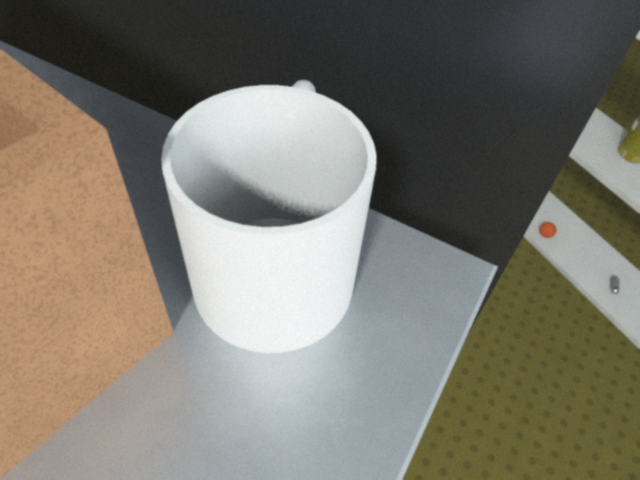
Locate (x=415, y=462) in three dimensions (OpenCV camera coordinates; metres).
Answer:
(0.192, 0.447, 1.100)

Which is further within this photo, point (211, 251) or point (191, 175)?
point (191, 175)

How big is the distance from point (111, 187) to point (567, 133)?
252mm

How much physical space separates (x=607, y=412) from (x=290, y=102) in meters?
1.228

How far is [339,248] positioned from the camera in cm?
20.1

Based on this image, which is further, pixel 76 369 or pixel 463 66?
pixel 463 66

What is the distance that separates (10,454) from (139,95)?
36.2 cm

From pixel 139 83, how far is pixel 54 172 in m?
0.365

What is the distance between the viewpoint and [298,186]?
26.6 cm

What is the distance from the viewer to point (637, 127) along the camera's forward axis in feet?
3.816

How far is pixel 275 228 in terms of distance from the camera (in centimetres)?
17.9

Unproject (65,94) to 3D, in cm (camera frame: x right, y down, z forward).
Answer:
(-16.1, -9.2, 34.6)

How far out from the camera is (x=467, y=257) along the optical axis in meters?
0.284

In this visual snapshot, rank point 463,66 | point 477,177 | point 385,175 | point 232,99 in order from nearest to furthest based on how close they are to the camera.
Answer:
point 232,99 < point 463,66 < point 477,177 < point 385,175

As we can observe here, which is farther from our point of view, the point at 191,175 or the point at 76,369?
the point at 191,175

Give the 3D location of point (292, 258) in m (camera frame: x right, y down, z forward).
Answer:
(-0.010, 0.006, 0.190)

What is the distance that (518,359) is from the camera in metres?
1.252

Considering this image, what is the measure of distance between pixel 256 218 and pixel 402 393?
0.114 m

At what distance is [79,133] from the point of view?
15.2cm

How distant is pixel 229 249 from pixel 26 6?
0.435m

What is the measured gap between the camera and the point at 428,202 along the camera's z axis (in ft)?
1.322

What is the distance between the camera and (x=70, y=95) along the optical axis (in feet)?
1.133

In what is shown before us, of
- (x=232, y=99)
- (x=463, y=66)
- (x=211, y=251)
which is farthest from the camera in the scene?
(x=463, y=66)
